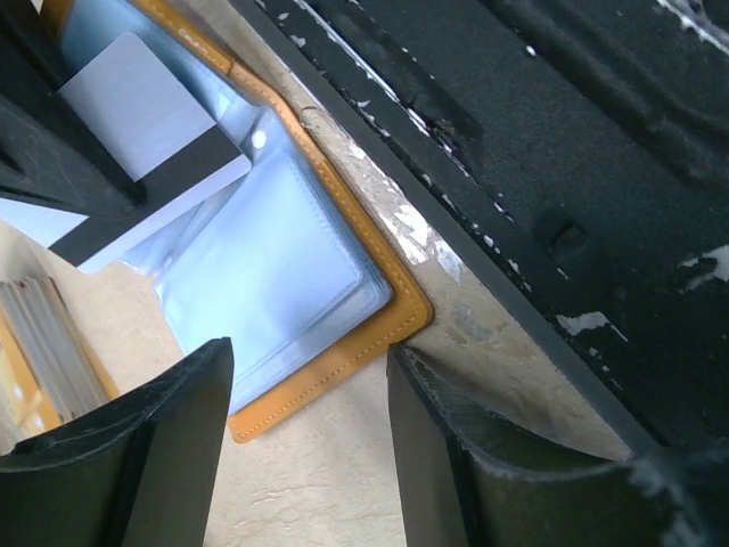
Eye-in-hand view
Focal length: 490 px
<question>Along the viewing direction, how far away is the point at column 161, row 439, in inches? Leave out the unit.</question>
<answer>3.1</answer>
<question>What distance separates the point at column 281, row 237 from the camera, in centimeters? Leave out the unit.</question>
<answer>15.6</answer>
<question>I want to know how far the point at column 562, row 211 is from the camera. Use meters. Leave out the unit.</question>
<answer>0.116</answer>
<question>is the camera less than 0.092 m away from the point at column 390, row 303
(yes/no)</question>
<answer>no</answer>
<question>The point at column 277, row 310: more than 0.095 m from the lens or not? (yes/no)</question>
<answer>yes</answer>
